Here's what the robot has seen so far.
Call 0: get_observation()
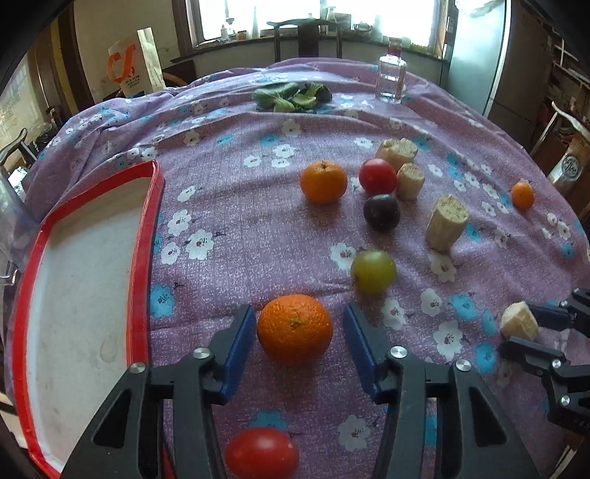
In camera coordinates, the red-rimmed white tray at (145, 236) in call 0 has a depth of 13.8 centimeters.
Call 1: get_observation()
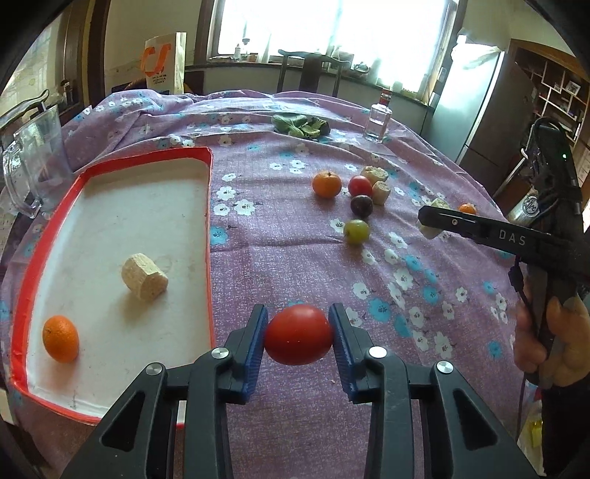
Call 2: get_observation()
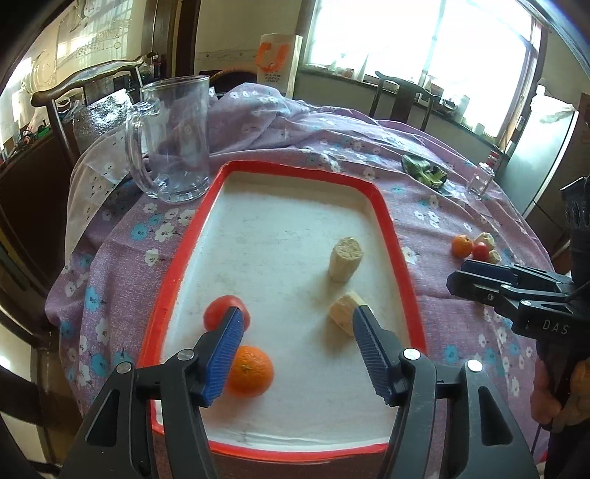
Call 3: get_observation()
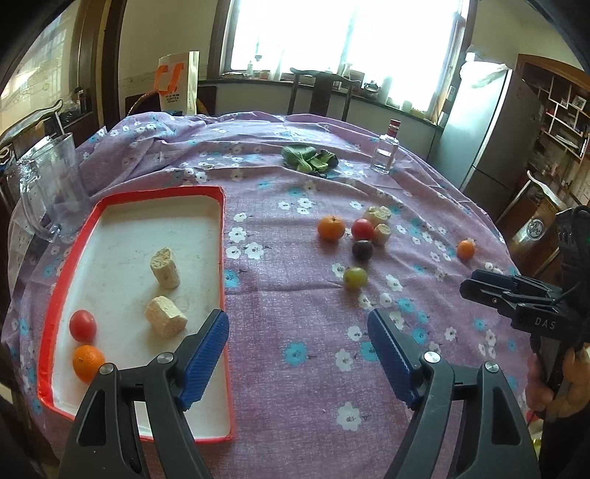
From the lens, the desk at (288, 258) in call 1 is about 20.5 centimeters away.
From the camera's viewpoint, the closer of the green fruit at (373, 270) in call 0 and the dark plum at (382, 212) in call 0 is the green fruit.
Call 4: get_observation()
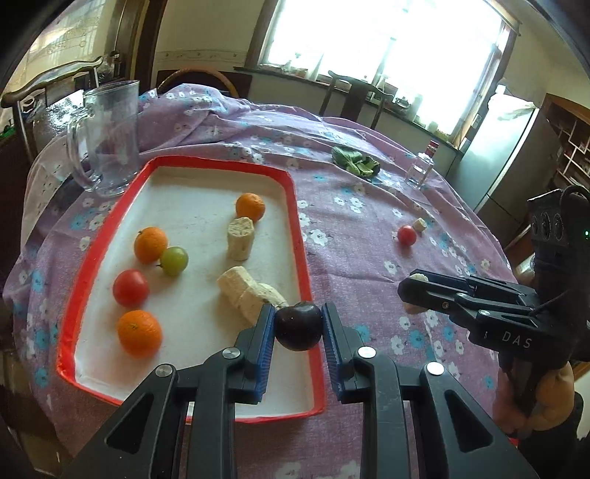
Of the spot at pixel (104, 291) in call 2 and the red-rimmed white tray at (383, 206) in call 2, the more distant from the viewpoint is the red-rimmed white tray at (383, 206) in call 2.
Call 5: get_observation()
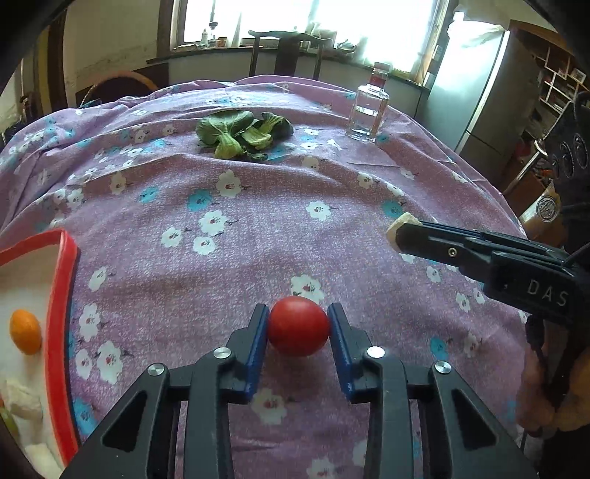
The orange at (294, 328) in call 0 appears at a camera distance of 9.6 centimeters.
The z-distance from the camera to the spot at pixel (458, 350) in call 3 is 21.1 centimeters.
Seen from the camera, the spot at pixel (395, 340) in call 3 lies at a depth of 7.8 centimeters.
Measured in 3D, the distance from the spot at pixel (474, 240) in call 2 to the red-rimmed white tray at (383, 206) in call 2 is 21.8 centimeters.
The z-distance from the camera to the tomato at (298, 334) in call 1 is 9.7 centimeters.
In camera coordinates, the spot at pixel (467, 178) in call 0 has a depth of 20.8 centimeters.
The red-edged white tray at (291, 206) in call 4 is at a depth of 27.8 centimeters.
